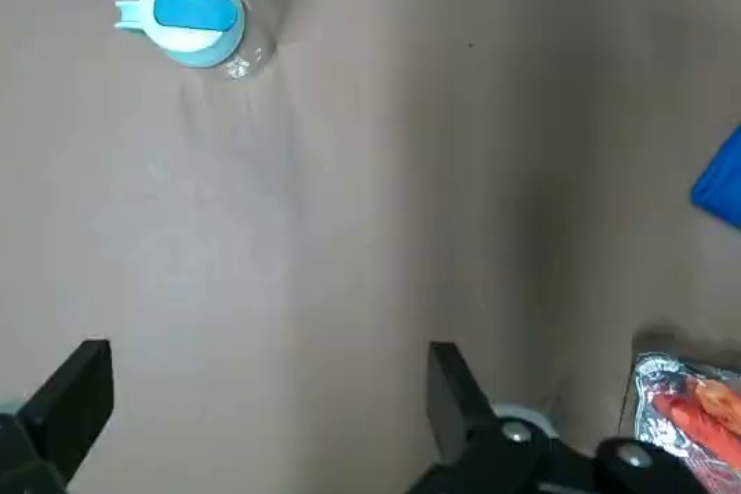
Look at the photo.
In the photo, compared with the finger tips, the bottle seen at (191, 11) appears higher.
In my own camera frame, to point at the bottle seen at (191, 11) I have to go up.
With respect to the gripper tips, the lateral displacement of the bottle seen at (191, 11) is 7 centimeters to the left.
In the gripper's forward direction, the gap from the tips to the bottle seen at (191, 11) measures 21 centimeters.
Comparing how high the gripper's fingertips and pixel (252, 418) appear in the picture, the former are higher.
